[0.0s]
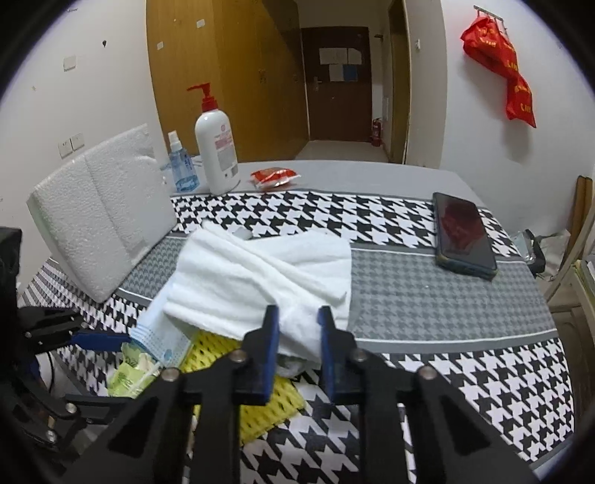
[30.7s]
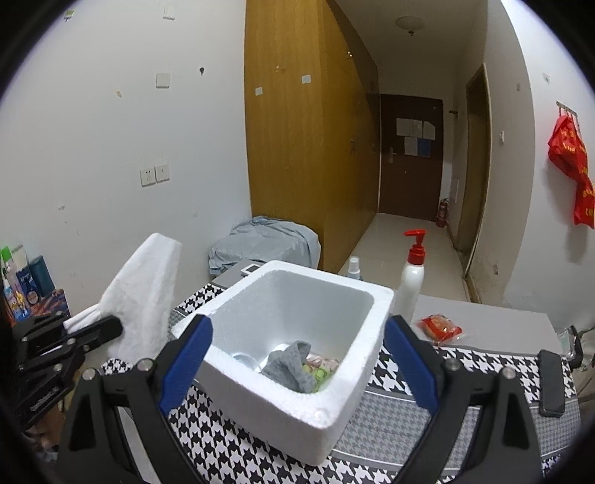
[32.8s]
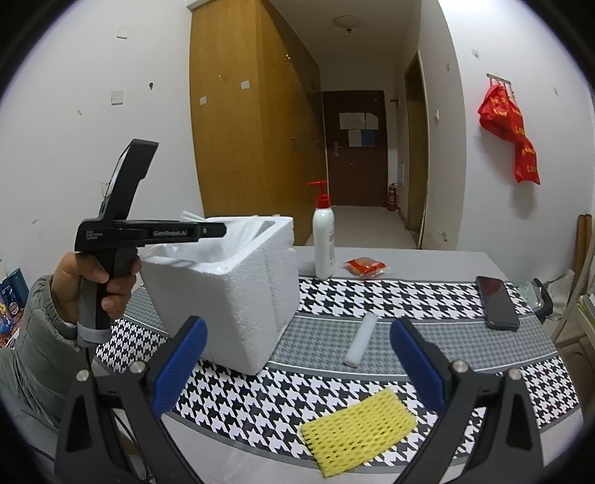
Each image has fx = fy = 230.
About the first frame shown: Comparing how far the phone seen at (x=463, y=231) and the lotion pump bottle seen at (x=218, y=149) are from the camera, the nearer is the phone.
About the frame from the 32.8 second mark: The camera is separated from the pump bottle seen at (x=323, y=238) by 436 millimeters.
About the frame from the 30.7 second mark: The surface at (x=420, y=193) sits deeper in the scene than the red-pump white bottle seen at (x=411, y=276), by 2907 millimeters.
